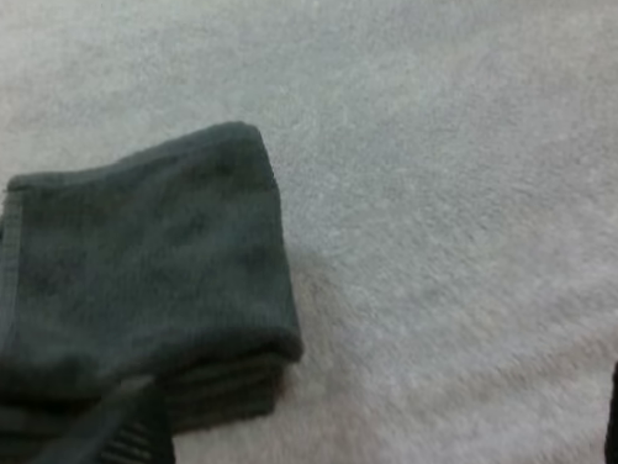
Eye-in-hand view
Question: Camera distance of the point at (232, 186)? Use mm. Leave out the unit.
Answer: 411

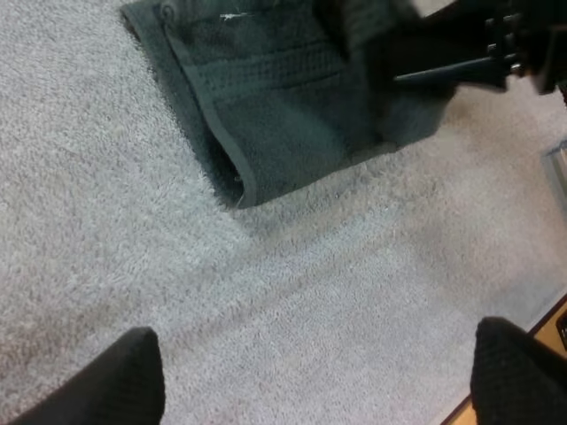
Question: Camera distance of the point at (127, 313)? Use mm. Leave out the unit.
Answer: 274

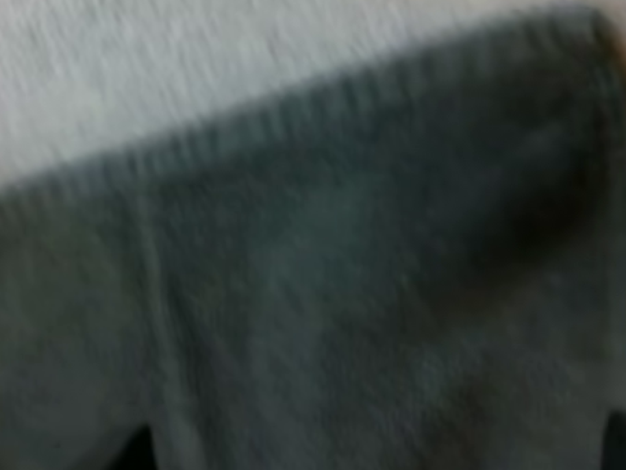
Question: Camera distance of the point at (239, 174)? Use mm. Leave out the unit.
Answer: 253

